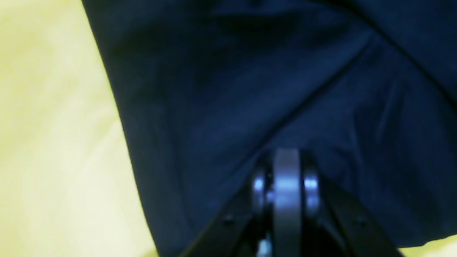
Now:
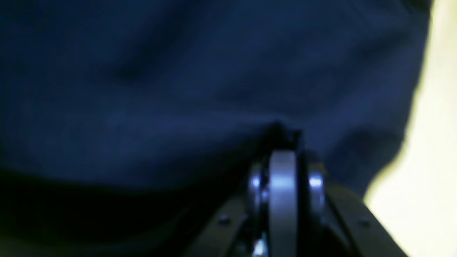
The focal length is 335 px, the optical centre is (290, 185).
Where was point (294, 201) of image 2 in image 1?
moved
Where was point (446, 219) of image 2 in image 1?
out of view
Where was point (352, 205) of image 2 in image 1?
on the gripper
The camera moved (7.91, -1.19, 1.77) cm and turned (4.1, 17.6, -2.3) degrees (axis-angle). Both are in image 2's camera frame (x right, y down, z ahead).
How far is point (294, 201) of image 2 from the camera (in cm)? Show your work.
Same point in image 1: it moved, so can't triangulate
Depth by eye ≈ 9.7 cm
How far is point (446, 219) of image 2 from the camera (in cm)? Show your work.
Same point in image 1: out of view, so can't triangulate
Depth by eye ≈ 41.2 cm
